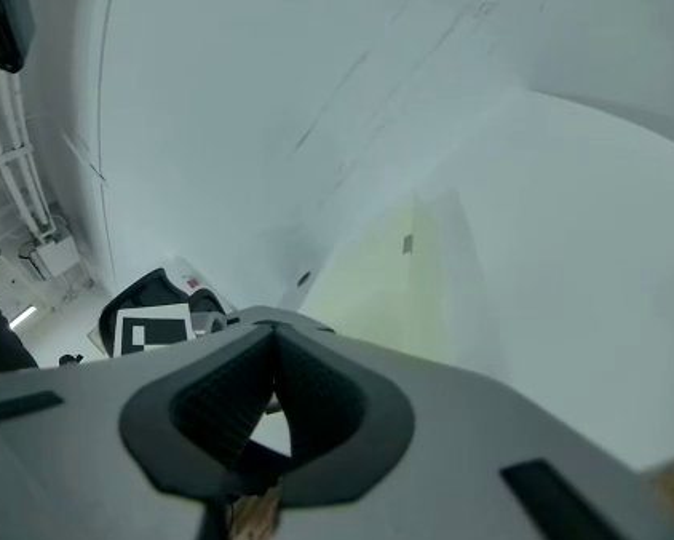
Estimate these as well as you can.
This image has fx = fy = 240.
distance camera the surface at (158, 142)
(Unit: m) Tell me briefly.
Roughly 0.766 m.
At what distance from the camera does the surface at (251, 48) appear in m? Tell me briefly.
0.451 m or so.
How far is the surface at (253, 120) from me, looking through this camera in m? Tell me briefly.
0.602 m or so.
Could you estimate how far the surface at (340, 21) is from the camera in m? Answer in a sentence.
The surface at (340, 21) sits about 0.375 m away.
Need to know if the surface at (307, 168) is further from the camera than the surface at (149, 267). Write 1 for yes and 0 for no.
0
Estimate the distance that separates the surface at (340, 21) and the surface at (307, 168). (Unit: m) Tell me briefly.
Around 0.405 m, point to point.
